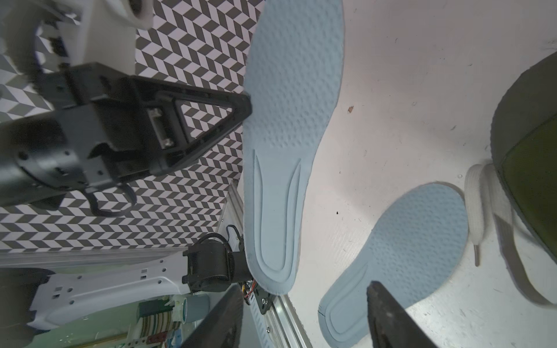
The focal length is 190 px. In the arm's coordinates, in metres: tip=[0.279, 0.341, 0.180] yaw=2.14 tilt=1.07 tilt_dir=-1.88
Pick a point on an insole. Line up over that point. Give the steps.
Insole: pixel (289, 120)
Where the gripper would land: (415, 266)
Offset right in the image: about -0.016 m
Offset up in the image: about 0.099 m
Image right, in the arm's axes = (cos(yaw), sin(yaw)) = (cos(2.14), sin(2.14)) = (-0.539, 0.842)
Image up, in the arm's axes = (-sin(yaw), cos(yaw)) = (-0.842, -0.539)
Move = offset right * image right + offset up * image up = -0.016 * (-0.539, 0.842) + 0.099 * (-0.842, -0.539) = (-0.075, -0.067) m
Goal = tip + move = (0.279, 0.341) + (-0.075, -0.067) = (0.204, 0.274) m
Distance to move = sqrt((-0.075)^2 + (-0.067)^2) = 0.101 m
Lined up already (within 0.02 m)? 0.101 >= 0.02, so no
